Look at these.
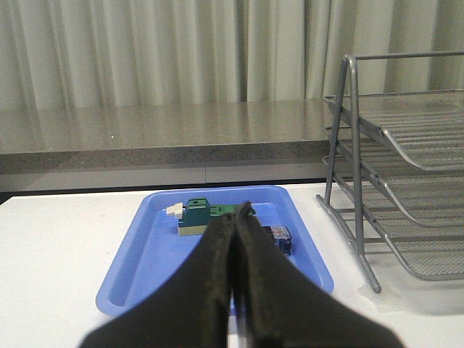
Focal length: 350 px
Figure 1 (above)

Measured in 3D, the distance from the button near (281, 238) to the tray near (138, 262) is 198 mm.
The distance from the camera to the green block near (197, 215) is 554 mm.
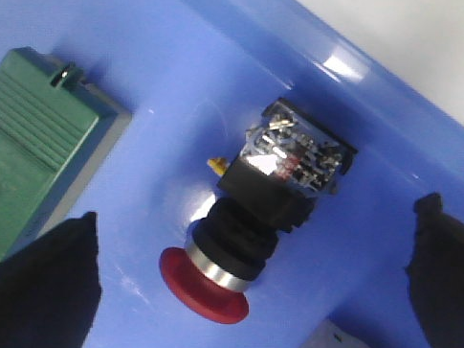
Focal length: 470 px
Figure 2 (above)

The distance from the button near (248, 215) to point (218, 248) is 15 mm.
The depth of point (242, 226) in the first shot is 107 mm.
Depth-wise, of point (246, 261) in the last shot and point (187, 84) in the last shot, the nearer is point (246, 261) in the last shot.
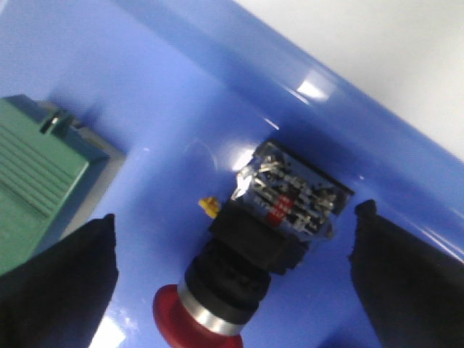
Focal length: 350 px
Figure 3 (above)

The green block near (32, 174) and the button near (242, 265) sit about 83 mm from each other.
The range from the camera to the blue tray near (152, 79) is 152 mm.
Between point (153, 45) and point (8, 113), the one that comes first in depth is point (8, 113).
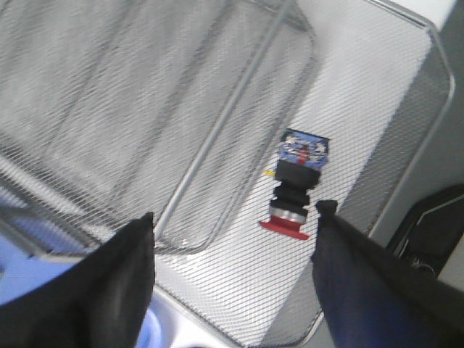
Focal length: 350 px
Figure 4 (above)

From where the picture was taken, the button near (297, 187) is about 255 mm away.
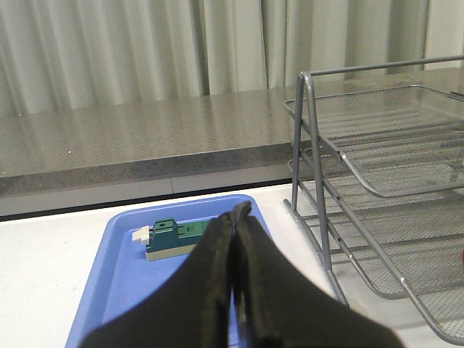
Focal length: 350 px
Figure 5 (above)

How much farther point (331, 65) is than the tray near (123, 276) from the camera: 771 mm.
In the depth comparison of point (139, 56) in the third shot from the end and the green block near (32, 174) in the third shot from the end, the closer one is the green block near (32, 174) in the third shot from the end.
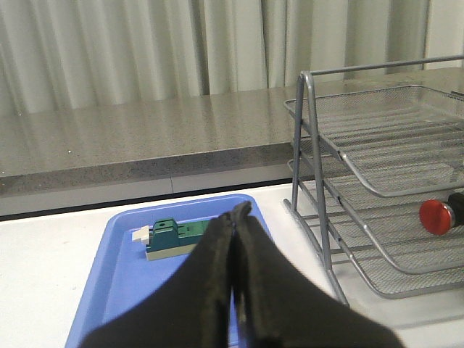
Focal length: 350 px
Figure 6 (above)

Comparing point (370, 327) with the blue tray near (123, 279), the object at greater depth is the blue tray near (123, 279).
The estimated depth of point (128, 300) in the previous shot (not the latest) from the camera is 475 mm.
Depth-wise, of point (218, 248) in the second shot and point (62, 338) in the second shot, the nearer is point (62, 338) in the second shot.
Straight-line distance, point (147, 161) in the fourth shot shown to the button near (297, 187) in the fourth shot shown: 197 mm.
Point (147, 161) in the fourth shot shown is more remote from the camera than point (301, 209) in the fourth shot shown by 138 mm.
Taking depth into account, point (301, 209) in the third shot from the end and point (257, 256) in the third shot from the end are 138 mm apart.
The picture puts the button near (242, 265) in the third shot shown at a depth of 123 mm.
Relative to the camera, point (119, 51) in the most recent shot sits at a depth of 1194 mm.
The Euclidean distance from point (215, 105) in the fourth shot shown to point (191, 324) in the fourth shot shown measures 234 mm.
